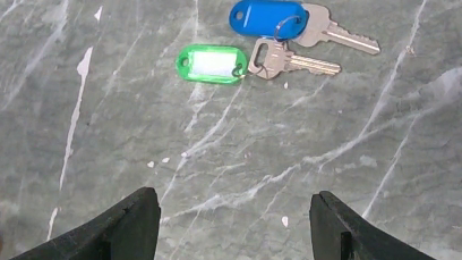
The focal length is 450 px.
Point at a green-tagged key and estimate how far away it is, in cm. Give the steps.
Location: (200, 63)
Edges: (210, 81), (213, 45)
Span in the image = sqrt((213 - 210)^2 + (81 - 45)^2) = 36 px
Actual span ≈ 2.2 cm
Depth = focal length * actual span / span in the image = 450 * 2.2 / 36 = 27.5 cm
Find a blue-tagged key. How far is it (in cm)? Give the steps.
Location: (281, 19)
Edges: (267, 38), (269, 0)
Span in the image = sqrt((269 - 267)^2 + (38 - 0)^2) = 38 px
Actual span ≈ 2.2 cm
Depth = focal length * actual span / span in the image = 450 * 2.2 / 38 = 26.1 cm
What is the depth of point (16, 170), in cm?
32.1
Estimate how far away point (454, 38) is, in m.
0.222
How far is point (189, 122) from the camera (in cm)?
27.2
